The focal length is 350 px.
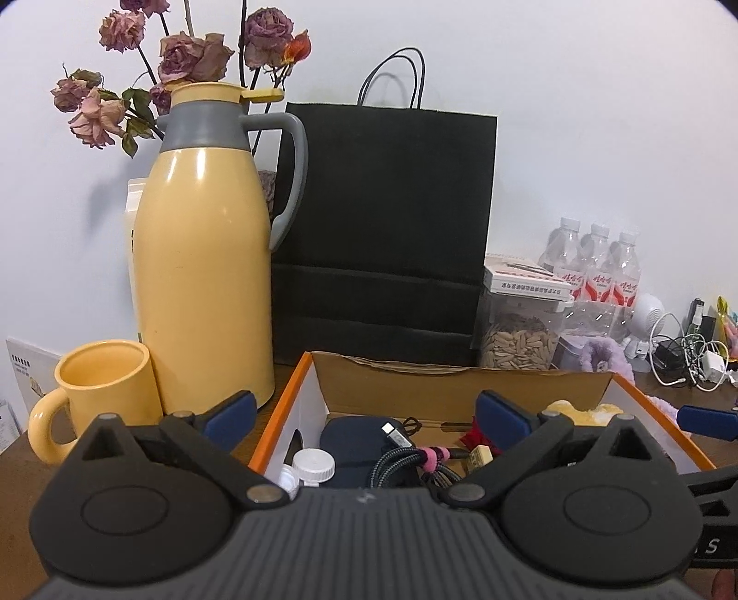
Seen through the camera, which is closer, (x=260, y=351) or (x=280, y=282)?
(x=260, y=351)

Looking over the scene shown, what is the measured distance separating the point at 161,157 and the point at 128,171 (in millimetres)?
357

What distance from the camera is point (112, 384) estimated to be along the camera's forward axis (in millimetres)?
203

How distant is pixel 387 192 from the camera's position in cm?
37.5

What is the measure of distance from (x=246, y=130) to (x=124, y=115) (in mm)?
180

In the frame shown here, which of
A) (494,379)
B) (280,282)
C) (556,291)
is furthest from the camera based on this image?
(280,282)

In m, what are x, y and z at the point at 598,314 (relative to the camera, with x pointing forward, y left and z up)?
(0.458, -0.367, -0.009)

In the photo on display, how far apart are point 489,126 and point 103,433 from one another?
40.9 cm

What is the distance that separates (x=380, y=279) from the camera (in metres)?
0.399

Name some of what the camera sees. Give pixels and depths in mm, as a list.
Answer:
- wall (600, 116): 409 mm

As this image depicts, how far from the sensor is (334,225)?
390mm

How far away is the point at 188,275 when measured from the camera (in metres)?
0.252

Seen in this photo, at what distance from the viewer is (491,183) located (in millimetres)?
350

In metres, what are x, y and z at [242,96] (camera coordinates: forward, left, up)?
(0.251, 0.111, 0.189)

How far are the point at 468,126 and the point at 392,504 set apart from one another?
0.384 m

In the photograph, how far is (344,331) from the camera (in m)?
0.416

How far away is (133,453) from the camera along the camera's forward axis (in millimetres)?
65

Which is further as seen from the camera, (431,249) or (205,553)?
(431,249)
